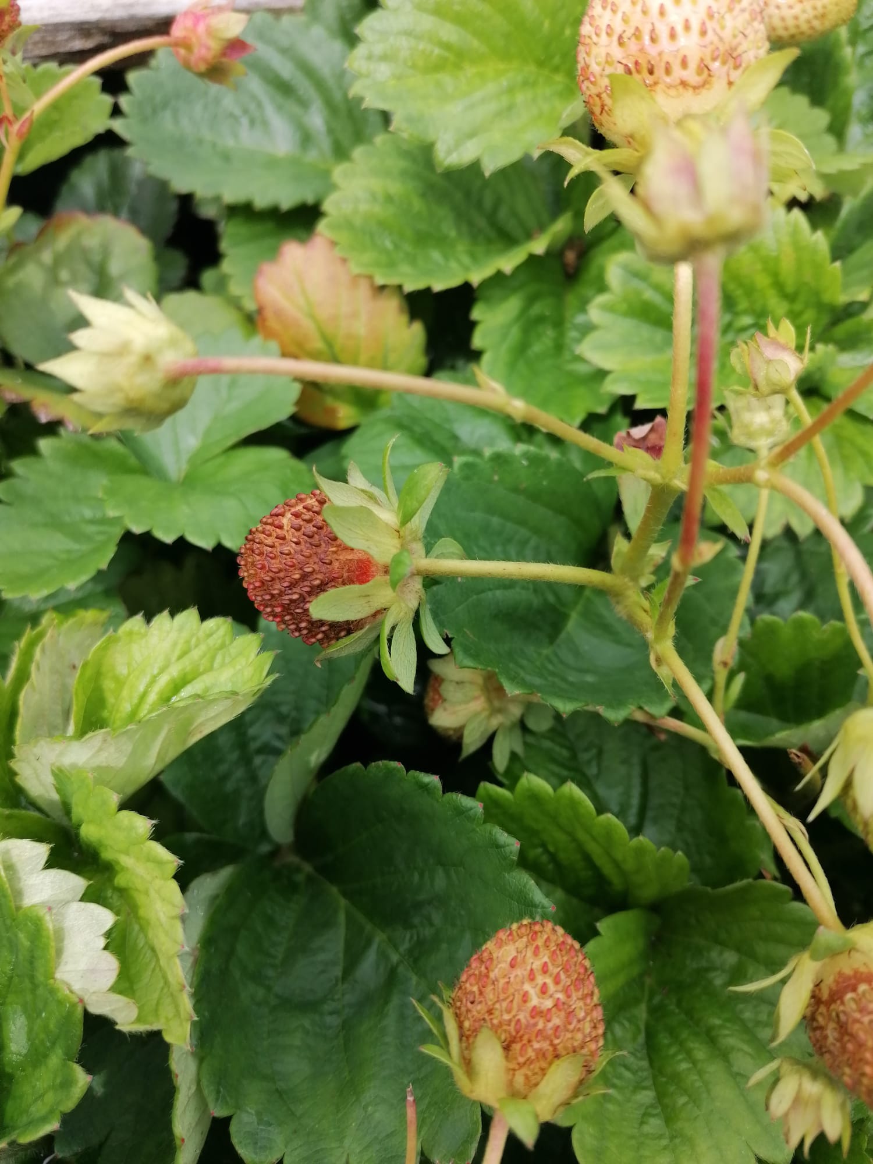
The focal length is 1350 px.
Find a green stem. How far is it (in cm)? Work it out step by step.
Location: (404, 384)
Edges: (180, 359), (655, 464)
Span in pixels = sqrt((655 - 180)^2 + (464 - 359)^2) = 486 px
Real span ≈ 6.5 cm
Depth = focal length * real span / span in pixels = 1350 * 6.5 / 486 = 18.1 cm
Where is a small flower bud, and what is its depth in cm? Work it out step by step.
Location: (126, 362)
Edges: (74, 291), (164, 419)
Span in pixels = sqrt((164 - 74)^2 + (419 - 291)^2) = 156 px
Real span ≈ 2.1 cm
Depth = focal length * real span / span in pixels = 1350 * 2.1 / 156 = 18.2 cm
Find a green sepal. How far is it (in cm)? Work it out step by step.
Location: (352, 600)
Edges: (309, 612), (392, 590)
Span in pixels = sqrt((392 - 309)^2 + (612 - 590)^2) = 86 px
Real span ≈ 1.3 cm
Depth = focal length * real span / span in pixels = 1350 * 1.3 / 86 = 20.4 cm
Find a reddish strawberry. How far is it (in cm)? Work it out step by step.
Location: (531, 1001)
Edges: (510, 926), (549, 1066)
Span in pixels = sqrt((549 - 510)^2 + (1066 - 926)^2) = 145 px
Real span ≈ 2.1 cm
Depth = focal length * real span / span in pixels = 1350 * 2.1 / 145 = 19.6 cm
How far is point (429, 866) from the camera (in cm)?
23.9
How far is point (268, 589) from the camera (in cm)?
21.6
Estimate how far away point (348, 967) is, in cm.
24.2
